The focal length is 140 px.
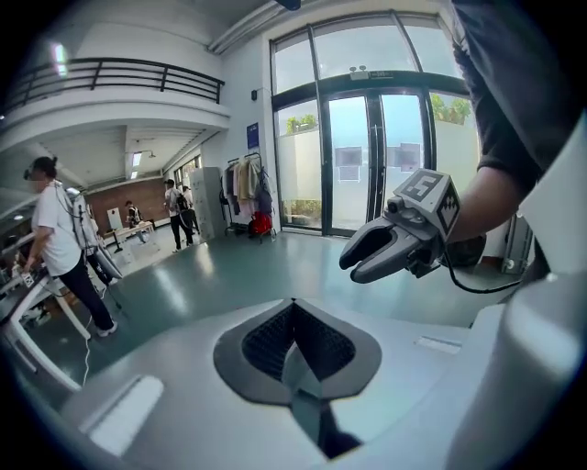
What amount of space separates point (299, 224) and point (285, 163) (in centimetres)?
119.2

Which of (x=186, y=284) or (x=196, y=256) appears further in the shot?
(x=196, y=256)

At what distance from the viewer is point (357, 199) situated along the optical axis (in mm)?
2003

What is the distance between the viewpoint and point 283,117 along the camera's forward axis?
2.12 m

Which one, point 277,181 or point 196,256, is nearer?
point 196,256

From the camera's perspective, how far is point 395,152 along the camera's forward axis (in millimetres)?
1499

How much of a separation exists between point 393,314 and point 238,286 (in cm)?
149.7

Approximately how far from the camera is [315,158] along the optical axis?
2110 mm

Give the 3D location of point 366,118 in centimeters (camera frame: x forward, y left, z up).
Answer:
(151.0, -107.3, 164.5)

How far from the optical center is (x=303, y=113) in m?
1.93

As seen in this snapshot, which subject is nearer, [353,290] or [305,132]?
[353,290]

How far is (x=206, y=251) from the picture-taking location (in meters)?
2.15

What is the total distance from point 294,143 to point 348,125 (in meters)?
0.96

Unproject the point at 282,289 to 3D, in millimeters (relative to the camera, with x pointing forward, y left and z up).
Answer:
(1355, 93, -586)

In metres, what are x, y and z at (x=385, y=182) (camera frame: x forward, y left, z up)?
(1.705, -1.352, 0.730)

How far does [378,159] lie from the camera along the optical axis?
1.65m

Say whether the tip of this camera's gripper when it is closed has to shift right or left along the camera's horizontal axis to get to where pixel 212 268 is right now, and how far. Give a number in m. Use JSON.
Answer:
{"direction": "left", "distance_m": 1.084}

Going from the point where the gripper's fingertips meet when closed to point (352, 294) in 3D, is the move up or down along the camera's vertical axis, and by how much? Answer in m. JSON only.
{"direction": "down", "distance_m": 0.547}

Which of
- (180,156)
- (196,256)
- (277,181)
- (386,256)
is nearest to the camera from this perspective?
(386,256)

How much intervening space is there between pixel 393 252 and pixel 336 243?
2.10m

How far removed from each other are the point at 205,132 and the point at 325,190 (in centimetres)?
328.6

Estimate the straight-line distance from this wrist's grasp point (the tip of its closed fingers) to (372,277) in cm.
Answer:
10.1

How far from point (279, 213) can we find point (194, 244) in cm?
185.8

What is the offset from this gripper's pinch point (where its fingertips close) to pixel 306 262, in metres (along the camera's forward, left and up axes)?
(1.647, -0.184, -0.340)

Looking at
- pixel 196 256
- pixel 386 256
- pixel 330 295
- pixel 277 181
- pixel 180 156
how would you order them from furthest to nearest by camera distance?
pixel 180 156 > pixel 277 181 > pixel 196 256 > pixel 330 295 > pixel 386 256

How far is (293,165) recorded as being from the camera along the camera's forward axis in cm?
236.0

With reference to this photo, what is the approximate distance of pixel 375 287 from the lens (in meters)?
1.24
